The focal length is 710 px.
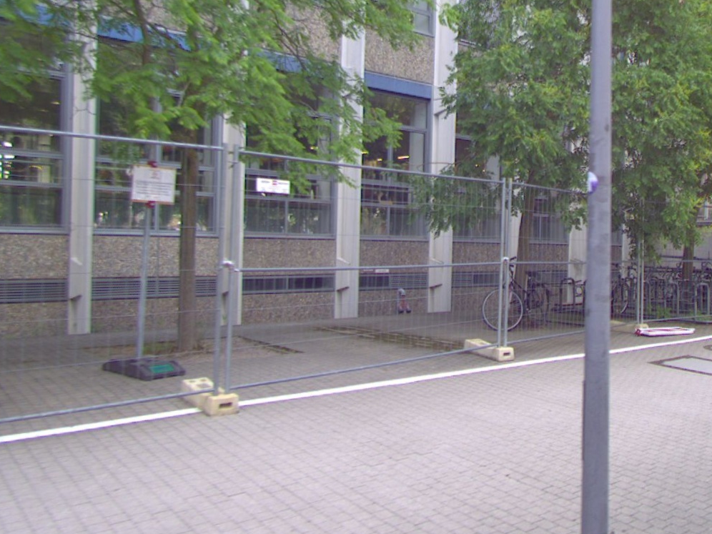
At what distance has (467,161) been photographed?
11238 millimetres

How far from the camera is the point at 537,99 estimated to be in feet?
27.6

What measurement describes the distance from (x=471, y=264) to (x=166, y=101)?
43.3 feet

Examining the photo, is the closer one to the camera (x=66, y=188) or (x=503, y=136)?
(x=503, y=136)

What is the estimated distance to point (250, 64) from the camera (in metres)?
6.15

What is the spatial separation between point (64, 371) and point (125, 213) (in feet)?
23.1

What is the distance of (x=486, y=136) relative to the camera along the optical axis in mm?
8698

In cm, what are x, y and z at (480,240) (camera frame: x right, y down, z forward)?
(333, -67, 1862)

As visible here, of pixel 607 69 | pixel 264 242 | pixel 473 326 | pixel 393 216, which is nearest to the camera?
pixel 607 69

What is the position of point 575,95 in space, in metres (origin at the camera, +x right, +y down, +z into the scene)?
(2.83, -2.13, 8.77)

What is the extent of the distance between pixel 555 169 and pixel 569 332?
8.96 ft

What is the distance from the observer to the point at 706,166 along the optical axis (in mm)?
10559

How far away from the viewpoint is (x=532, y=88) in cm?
846

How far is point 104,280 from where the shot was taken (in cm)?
1365

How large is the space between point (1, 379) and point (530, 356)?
5.27 m

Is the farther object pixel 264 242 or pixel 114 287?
pixel 264 242

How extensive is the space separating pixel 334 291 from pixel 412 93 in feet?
16.4

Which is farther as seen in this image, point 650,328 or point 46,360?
point 650,328

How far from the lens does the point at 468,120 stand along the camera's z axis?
1101 centimetres

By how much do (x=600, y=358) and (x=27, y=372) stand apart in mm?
5958

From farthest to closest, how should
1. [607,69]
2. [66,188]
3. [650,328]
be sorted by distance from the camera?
[66,188] → [650,328] → [607,69]

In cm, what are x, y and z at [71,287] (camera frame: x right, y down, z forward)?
(-484, 33, 1322)

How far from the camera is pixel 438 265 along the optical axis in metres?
7.19
